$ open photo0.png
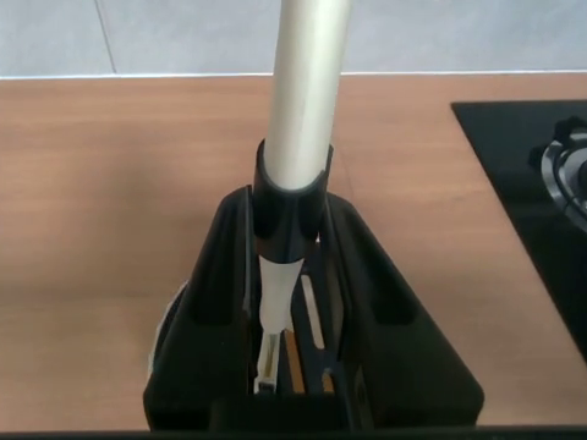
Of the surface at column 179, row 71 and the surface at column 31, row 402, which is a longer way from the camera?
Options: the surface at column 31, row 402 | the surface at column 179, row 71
the surface at column 179, row 71
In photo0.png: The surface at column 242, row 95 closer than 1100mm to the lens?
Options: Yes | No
Yes
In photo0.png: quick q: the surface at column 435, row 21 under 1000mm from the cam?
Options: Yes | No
Yes
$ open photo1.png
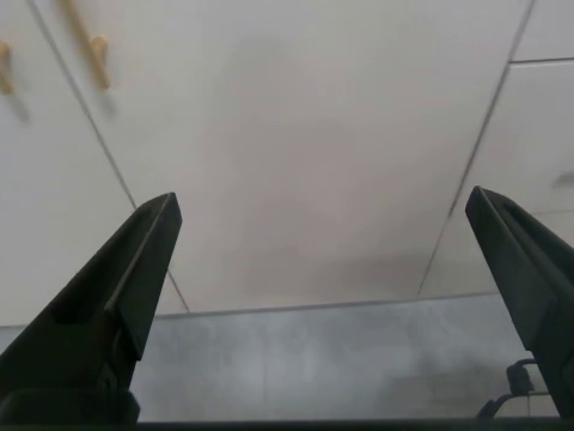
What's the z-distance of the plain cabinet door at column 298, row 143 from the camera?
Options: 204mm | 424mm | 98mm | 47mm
424mm
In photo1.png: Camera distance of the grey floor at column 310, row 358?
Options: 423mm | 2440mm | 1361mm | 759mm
759mm
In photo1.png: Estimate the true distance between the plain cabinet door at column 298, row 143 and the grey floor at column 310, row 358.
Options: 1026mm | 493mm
493mm
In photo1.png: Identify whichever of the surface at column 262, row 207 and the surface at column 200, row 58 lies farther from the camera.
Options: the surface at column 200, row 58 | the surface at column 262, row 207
the surface at column 262, row 207
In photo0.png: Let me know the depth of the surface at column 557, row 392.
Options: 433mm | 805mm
433mm
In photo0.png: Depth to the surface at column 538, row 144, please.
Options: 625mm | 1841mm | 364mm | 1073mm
625mm
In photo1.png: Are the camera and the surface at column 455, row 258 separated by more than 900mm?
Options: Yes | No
No
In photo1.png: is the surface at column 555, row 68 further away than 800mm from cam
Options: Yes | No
No
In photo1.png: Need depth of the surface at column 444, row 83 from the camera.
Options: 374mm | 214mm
374mm
